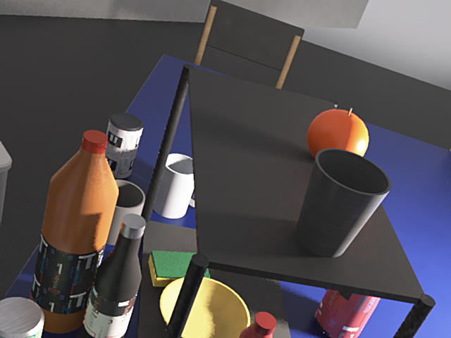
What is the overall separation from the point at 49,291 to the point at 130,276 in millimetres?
128

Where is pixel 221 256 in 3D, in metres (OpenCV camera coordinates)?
(-0.004, 0.087, 0.610)

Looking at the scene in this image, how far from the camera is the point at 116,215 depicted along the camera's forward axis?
3.395 ft

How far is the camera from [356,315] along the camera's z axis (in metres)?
0.999

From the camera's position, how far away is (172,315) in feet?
2.073

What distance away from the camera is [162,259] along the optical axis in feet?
3.358

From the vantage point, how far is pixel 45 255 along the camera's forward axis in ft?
2.679

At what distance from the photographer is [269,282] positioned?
1098 mm

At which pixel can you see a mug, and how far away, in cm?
(175, 186), 114.3 cm

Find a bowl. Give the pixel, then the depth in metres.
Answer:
(209,310), 0.989 metres

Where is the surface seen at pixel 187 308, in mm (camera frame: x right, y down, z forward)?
(-39, 141, 619)

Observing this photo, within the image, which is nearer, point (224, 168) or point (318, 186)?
point (318, 186)

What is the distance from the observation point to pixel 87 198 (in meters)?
0.762

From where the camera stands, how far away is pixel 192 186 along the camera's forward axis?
1.161 m

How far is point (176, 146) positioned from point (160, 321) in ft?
1.803

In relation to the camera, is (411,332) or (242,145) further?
(242,145)

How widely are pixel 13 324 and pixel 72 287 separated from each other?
12.4 centimetres

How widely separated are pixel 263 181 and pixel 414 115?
4.063 meters

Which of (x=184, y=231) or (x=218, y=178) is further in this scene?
(x=184, y=231)
